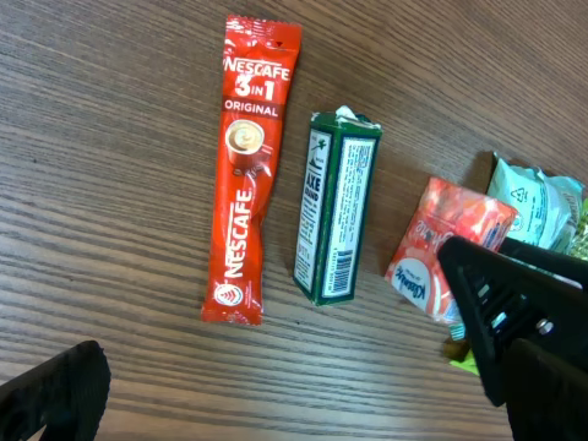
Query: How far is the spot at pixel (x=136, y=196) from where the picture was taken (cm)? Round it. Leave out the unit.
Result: 19
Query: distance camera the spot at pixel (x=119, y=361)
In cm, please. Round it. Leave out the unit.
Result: 22
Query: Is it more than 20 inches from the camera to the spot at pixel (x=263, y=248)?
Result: no
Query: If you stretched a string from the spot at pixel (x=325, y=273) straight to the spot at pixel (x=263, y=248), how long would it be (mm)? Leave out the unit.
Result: 41
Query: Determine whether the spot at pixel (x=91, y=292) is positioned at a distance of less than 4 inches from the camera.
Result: no
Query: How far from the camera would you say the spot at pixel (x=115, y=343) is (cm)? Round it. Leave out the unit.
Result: 21
